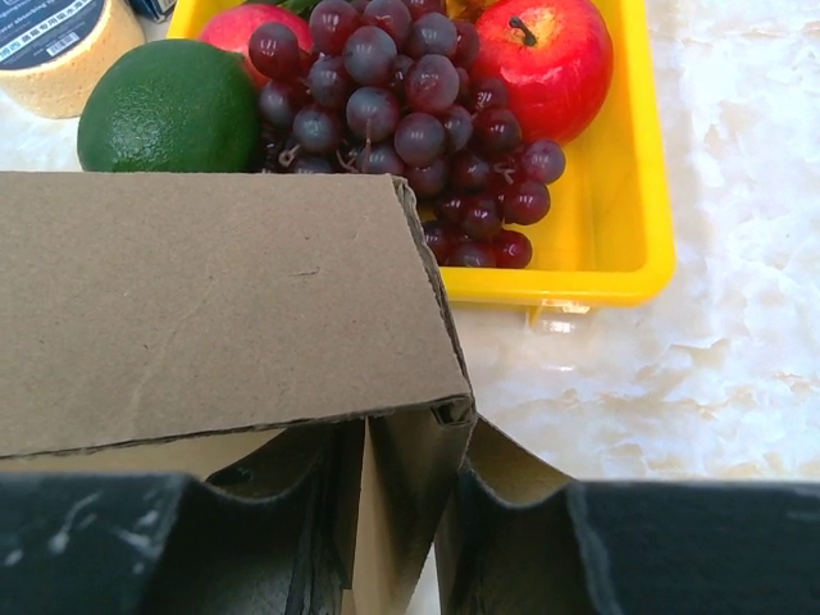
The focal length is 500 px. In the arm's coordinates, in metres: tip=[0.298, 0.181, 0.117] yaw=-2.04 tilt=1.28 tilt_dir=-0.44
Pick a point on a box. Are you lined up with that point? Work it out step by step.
Box: at (235, 385)
Where the gripper would land, going straight down: (397, 379)
Offset right in the picture ≈ -0.014 m
Offset up in the picture ≈ -0.021 m
Picture right, in the arm's axes = (cos(yaw), sin(yaw)) = (cos(-2.04), sin(-2.04)) = (-0.452, -0.892)
Picture up, in the arm's axes = (-sin(yaw), cos(yaw)) = (0.892, -0.452)
Move = offset right × picture right + offset up × picture up = -0.014 × (-0.452, -0.892) + (-0.021) × (0.892, -0.452) = (-0.012, 0.022) m
Goal = tip + move = (0.298, 0.181) + (-0.012, 0.022) = (0.286, 0.203) m
Distance to move = √((-0.012)² + 0.022²) = 0.025 m
Lined up (within 0.02 m)? 0.025 ≥ 0.02, so no
